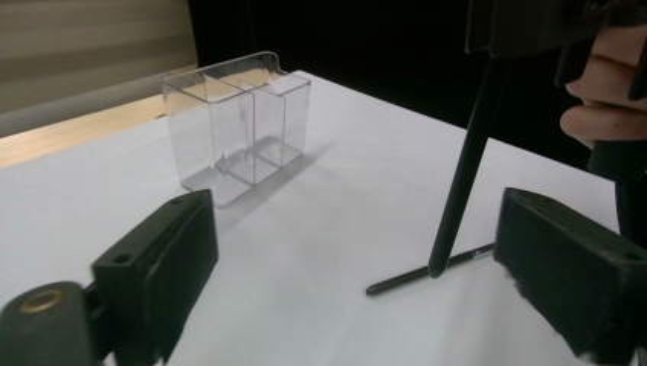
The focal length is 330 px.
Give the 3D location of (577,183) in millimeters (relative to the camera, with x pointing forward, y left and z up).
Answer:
(391, -304, -1)

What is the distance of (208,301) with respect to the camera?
21.3 cm

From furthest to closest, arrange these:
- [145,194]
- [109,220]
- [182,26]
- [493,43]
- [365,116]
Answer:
[182,26] > [365,116] > [145,194] > [109,220] > [493,43]

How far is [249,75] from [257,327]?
0.221 metres

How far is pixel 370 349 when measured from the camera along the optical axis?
20.1 cm

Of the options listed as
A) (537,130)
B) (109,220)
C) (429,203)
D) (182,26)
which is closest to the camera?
(109,220)

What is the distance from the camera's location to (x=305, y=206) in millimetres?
297

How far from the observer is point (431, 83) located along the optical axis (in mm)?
761

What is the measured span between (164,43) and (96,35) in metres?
0.244

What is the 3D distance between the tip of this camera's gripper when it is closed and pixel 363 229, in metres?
0.175

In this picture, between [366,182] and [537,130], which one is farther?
[537,130]

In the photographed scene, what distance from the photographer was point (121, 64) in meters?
1.290

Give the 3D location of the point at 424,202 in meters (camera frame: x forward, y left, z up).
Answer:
(0.324, -0.100, -0.019)

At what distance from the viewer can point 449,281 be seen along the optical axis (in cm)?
25.0

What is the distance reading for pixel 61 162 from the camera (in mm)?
307

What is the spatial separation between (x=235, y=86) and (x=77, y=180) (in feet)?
0.534

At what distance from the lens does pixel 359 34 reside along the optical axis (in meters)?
0.840

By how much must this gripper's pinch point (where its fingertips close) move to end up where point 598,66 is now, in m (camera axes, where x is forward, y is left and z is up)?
(0.032, -0.111, 0.058)

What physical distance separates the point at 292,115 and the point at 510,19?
25.1cm

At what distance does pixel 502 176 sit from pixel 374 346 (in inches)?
10.73

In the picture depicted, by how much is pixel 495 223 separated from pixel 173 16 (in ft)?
4.900

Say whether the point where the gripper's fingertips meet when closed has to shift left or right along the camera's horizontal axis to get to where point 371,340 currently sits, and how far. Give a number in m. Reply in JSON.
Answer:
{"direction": "right", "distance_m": 0.020}

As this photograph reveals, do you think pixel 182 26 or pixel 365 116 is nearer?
pixel 365 116

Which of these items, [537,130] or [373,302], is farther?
[537,130]

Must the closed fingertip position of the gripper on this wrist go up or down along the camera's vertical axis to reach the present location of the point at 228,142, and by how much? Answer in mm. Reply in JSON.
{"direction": "up", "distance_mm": 37}

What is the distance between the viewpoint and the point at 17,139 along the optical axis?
36.3cm

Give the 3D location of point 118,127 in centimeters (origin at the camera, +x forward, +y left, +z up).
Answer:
(40.3, 25.1, 6.8)
